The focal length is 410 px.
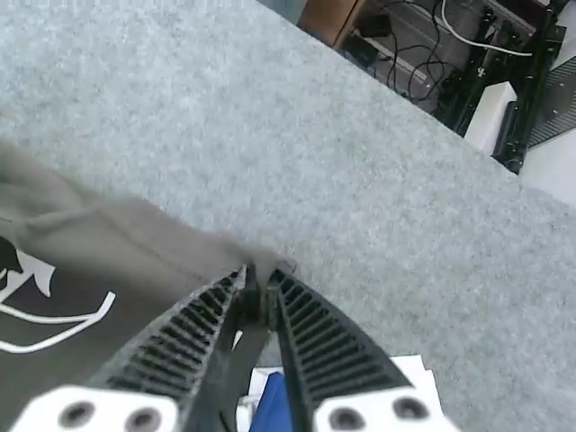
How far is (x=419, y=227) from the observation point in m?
0.33

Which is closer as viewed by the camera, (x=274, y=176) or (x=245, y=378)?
(x=245, y=378)

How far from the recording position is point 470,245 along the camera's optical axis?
335mm

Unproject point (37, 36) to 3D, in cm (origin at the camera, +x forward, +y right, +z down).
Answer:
(29.5, -17.7, -12.5)

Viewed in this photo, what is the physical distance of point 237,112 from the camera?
1.038ft

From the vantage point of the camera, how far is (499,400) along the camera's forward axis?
0.31 meters

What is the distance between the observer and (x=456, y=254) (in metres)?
0.33

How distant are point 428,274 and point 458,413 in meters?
0.10

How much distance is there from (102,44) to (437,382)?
1.153ft

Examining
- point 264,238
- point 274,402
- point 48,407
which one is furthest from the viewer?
point 264,238

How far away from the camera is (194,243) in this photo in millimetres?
265

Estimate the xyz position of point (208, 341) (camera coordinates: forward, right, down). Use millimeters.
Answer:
(95, -17, 31)

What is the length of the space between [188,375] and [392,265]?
0.833 ft

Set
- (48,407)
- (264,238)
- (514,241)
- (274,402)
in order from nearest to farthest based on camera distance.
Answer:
(48,407), (274,402), (264,238), (514,241)

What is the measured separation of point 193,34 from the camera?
32.4cm

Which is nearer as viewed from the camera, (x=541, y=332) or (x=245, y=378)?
(x=245, y=378)

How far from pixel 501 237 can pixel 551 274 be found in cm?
5.4

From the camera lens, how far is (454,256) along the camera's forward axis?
0.33 meters

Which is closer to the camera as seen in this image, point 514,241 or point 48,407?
point 48,407

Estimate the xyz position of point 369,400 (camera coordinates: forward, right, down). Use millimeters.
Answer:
(75, 16, 35)

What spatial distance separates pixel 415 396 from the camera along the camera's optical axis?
76 mm

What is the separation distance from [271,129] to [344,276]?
0.415 ft

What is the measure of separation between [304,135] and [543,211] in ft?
0.72
